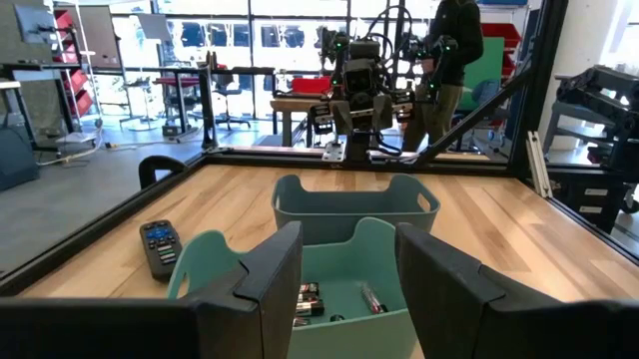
For the jaws to reach the black remote, they need to travel 0.22 meters left, 0.16 meters down and 0.27 meters forward.
For the jaws to reach the dark battery seen at (310, 308), they need to travel 0.02 meters left, 0.18 meters down and 0.17 meters forward.
